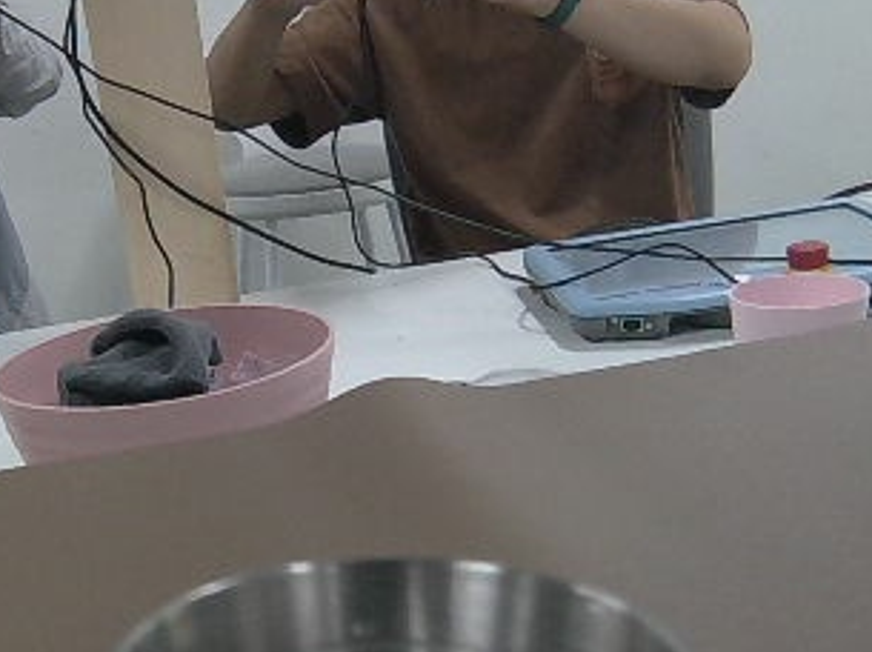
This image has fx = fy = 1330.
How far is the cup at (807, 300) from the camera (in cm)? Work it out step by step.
Physical size: about 8.3 cm
Edges: (729, 312), (871, 292)
Apparent size = sqrt((871 - 729)^2 + (312 - 292)^2) = 143 px
Distance from the camera = focal length * physical size / apparent size = 1330 * 8.3 / 143 = 77.2 cm
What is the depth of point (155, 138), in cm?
113.4
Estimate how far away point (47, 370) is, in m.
0.789
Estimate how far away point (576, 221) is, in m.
1.599
